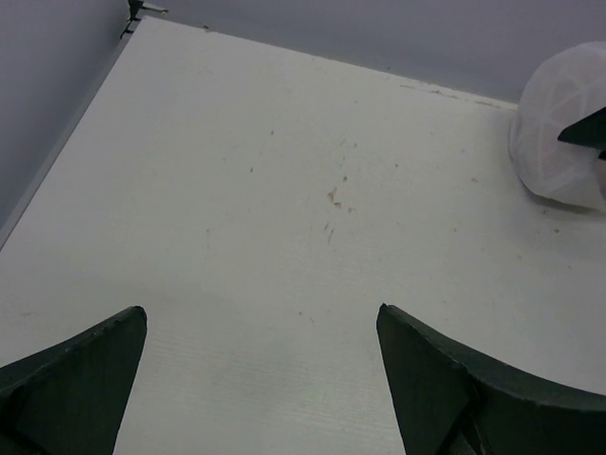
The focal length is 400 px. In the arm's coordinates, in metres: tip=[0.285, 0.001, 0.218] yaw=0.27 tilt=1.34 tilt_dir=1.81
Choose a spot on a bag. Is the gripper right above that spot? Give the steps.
Bag: pixel (564, 91)
Where the gripper would land: (250, 393)
Gap right in the image ~ 0.313 m
Gap up in the image ~ 0.286 m
Image right, in the arm's axes = (cos(yaw), sin(yaw)) = (cos(0.27), sin(0.27)) = (0.964, 0.267)
Image up, in the arm's axes = (-sin(yaw), cos(yaw)) = (-0.267, 0.964)
Move = gap right * image right + gap up * image up = 0.313 * (0.964, 0.267) + 0.286 * (-0.267, 0.964) = (0.225, 0.359) m
Goal = tip + move = (0.285, 0.001) + (0.225, 0.359) = (0.510, 0.360) m
Length of the move = sqrt(0.225**2 + 0.359**2) = 0.424 m
Lined up (within 0.02 m)? 0.424 >= 0.02, so no
